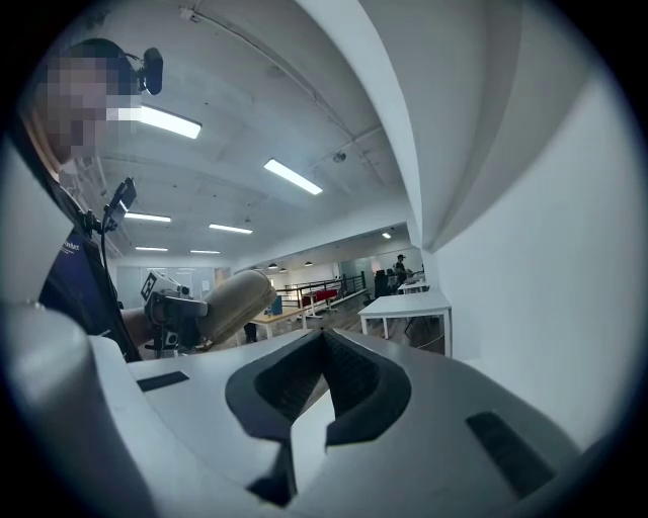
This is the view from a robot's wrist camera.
[INFO] Euclidean distance the surface at (375, 122) to the case located at (239, 299): 259 cm
[INFO] depth at the surface at (375, 122): 168 cm
[INFO] the surface at (313, 186) depth estimate: 268 cm
[INFO] real distance the surface at (313, 186) to the surface at (414, 342): 319 cm
[INFO] the case located at (239, 299) distance from viewpoint: 22 cm
